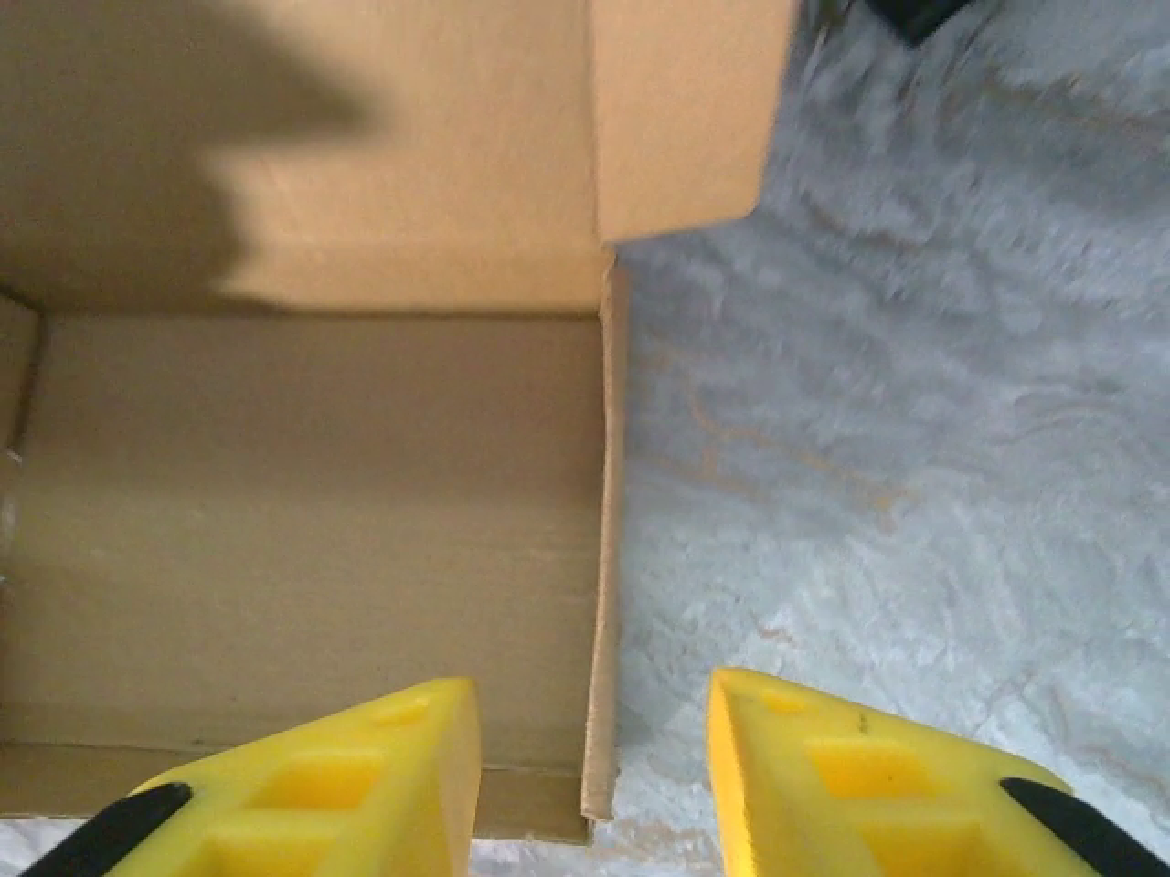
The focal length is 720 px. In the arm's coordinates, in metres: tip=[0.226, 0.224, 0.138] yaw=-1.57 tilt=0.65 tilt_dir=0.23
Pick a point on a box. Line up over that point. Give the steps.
Box: at (315, 302)
Where the gripper would land: (665, 636)
Gap right in the picture ≈ -0.104 m
Gap up in the picture ≈ 0.104 m
Picture right, in the arm's axes = (cos(yaw), sin(yaw)) = (cos(-1.57), sin(-1.57)) = (0.001, -1.000)
Picture up, in the arm's axes = (-sin(yaw), cos(yaw)) = (1.000, 0.001)
Move = gap right × picture right + gap up × picture up = -0.104 × (0.001, -1.000) + 0.104 × (1.000, 0.001) = (0.104, 0.104) m
Target = tip + move = (0.226, 0.224) + (0.104, 0.104) = (0.330, 0.328) m
Distance to move = √(0.104² + 0.104²) = 0.147 m
Lined up already (within 0.02 m)? 0.147 ≥ 0.02, so no
